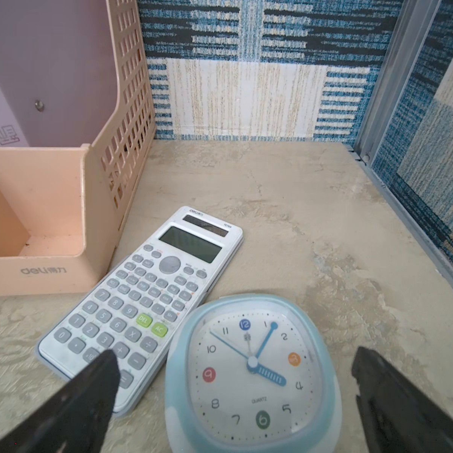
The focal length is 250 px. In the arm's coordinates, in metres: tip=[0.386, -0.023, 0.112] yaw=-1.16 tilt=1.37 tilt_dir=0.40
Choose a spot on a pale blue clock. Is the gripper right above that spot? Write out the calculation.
Pale blue clock: at (252, 387)
Going straight down, the gripper lands at: (232, 429)
Error right in the picture ~ 0.010 m
Error up in the picture ~ 0.018 m
Picture right, in the arm's axes = (cos(yaw), sin(yaw)) = (cos(-1.16), sin(-1.16)) = (0.399, -0.917)
Picture up, in the arm's axes = (-sin(yaw), cos(yaw)) = (0.917, 0.399)
Move = error right * picture right + error up * picture up = 0.010 * (0.399, -0.917) + 0.018 * (0.917, 0.399) = (0.020, -0.002) m
Target = tip + move = (0.386, -0.023) + (0.020, -0.002) = (0.406, -0.025) m
Length of the move = sqrt(0.020**2 + (-0.002)**2) = 0.02010 m
Lined up (within 0.02 m)? 0.02010 >= 0.02, so no
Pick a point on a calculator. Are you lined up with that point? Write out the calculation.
Calculator: at (127, 318)
Going straight down, the gripper lands at: (232, 429)
Error right in the picture ~ -0.080 m
Error up in the picture ~ 0.066 m
Picture right, in the arm's axes = (cos(yaw), sin(yaw)) = (cos(-1.16), sin(-1.16)) = (0.399, -0.917)
Picture up, in the arm's axes = (-sin(yaw), cos(yaw)) = (0.917, 0.399)
Move = error right * picture right + error up * picture up = -0.080 * (0.399, -0.917) + 0.066 * (0.917, 0.399) = (0.029, 0.100) m
Target = tip + move = (0.386, -0.023) + (0.029, 0.100) = (0.415, 0.077) m
Length of the move = sqrt(0.029**2 + 0.100**2) = 0.104 m
Lined up (within 0.02 m)? 0.104 >= 0.02, so no
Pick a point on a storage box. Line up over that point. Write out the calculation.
Storage box: at (3, 221)
Going straight down, the gripper lands at: (232, 429)
Error right in the picture ~ -0.203 m
Error up in the picture ~ 0.130 m
Picture right, in the arm's axes = (cos(yaw), sin(yaw)) = (cos(-1.16), sin(-1.16)) = (0.399, -0.917)
Picture up, in the arm's axes = (-sin(yaw), cos(yaw)) = (0.917, 0.399)
Move = error right * picture right + error up * picture up = -0.203 * (0.399, -0.917) + 0.130 * (0.917, 0.399) = (0.038, 0.238) m
Target = tip + move = (0.386, -0.023) + (0.038, 0.238) = (0.424, 0.215) m
Length of the move = sqrt(0.038**2 + 0.238**2) = 0.241 m
Lined up before moving (within 0.02 m)? 0.241 >= 0.02, so no
